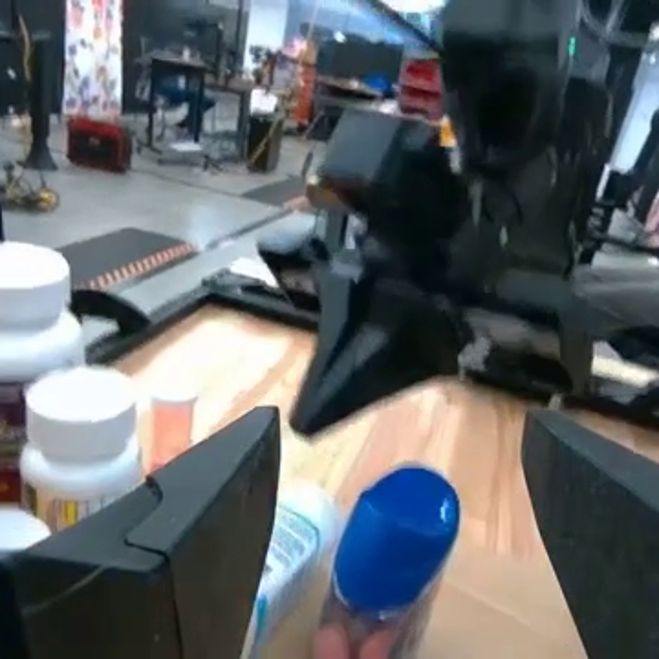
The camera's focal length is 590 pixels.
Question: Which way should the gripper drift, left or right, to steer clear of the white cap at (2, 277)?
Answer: right

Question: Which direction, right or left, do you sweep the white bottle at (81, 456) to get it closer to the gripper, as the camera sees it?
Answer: right

